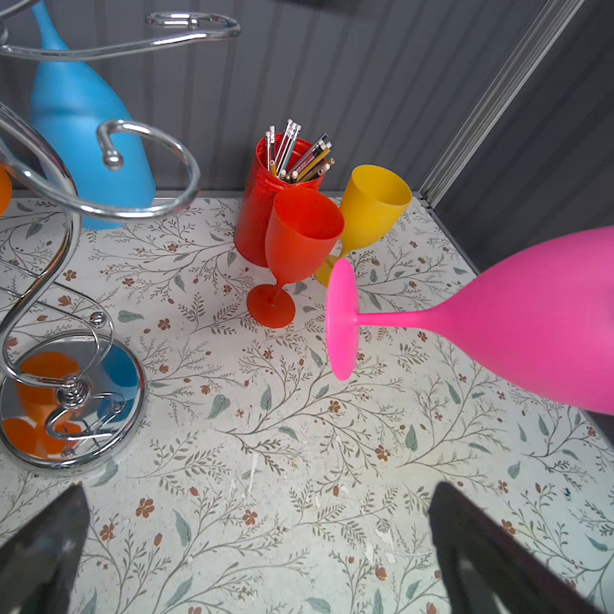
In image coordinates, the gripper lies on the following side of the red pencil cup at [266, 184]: left.
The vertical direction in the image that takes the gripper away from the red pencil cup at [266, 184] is down.
